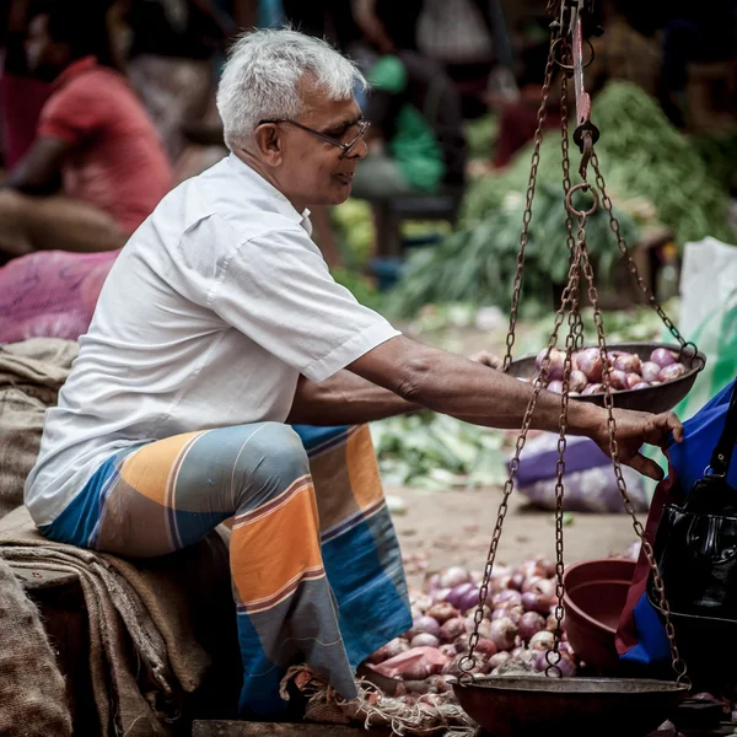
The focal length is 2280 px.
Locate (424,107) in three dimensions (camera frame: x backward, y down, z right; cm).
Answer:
(-1770, -202, 43)

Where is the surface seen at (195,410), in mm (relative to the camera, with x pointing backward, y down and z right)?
(-5059, 94, -382)

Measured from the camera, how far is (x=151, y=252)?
5.12 metres

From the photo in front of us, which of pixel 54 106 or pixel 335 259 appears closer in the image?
pixel 54 106

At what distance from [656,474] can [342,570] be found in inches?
48.3

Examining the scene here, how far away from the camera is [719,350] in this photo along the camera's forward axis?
722 cm

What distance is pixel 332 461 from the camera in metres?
5.82

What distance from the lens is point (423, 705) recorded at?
4.89m

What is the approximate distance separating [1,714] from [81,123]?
660 centimetres

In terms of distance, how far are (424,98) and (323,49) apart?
41.2ft

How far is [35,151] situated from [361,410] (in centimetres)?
544

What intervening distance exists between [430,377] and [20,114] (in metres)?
8.45

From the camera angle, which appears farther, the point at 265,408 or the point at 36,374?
the point at 36,374

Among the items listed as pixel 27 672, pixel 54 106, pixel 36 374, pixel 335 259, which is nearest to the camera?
pixel 27 672

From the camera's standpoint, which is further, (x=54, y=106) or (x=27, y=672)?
(x=54, y=106)

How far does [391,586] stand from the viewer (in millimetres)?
5793

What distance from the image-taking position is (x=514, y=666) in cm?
511

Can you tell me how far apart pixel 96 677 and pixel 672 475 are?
4.32ft

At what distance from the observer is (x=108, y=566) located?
5043mm

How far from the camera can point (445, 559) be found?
301 inches

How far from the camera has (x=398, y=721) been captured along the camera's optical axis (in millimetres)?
4746

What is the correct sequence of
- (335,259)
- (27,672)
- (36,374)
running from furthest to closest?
1. (335,259)
2. (36,374)
3. (27,672)

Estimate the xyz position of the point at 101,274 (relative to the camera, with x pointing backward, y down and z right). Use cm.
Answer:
(-743, -31, -87)
